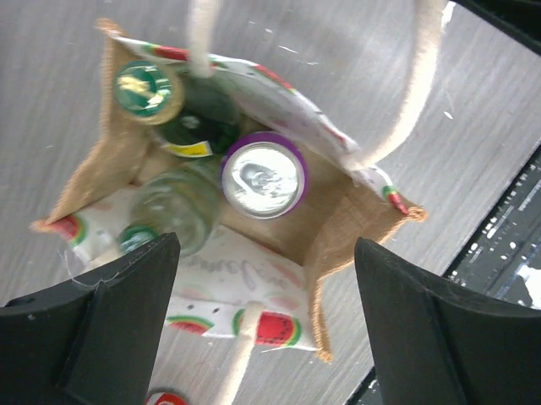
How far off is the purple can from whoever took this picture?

226 millimeters.

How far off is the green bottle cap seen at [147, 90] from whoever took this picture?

144 millimeters.

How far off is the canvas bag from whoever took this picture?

344 millimeters.

